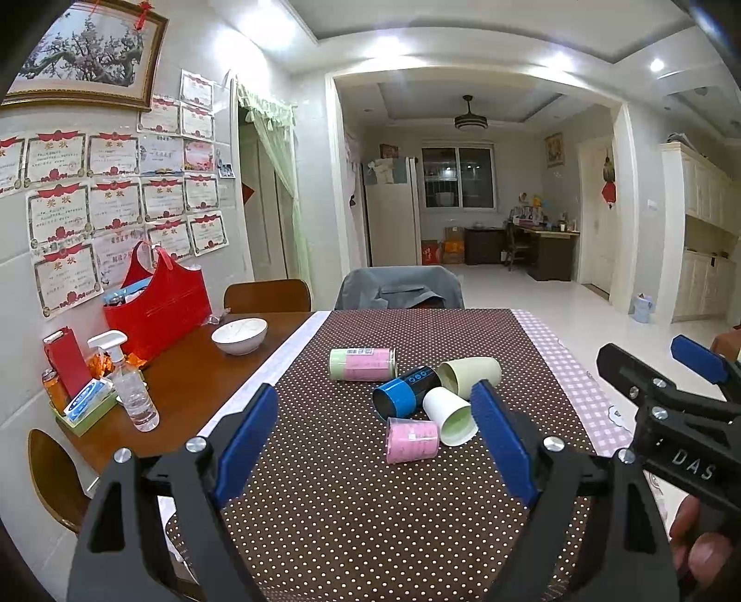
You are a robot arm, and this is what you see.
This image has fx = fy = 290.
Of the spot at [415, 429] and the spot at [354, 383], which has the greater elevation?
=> The spot at [415, 429]
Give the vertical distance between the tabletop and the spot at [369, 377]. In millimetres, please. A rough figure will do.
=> About 24 millimeters
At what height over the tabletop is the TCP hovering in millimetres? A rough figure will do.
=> About 254 millimeters
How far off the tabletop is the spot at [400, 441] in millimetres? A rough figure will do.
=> About 53 millimeters
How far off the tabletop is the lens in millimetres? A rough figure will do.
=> About 332 millimeters
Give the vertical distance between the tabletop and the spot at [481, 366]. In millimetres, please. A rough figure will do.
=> About 65 millimeters
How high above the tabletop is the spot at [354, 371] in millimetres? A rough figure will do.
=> About 37 millimeters
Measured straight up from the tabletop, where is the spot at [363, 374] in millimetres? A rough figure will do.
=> About 31 millimeters
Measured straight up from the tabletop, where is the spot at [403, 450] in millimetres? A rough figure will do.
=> About 43 millimeters
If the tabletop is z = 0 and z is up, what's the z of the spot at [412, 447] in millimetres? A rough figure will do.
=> About 43 millimeters
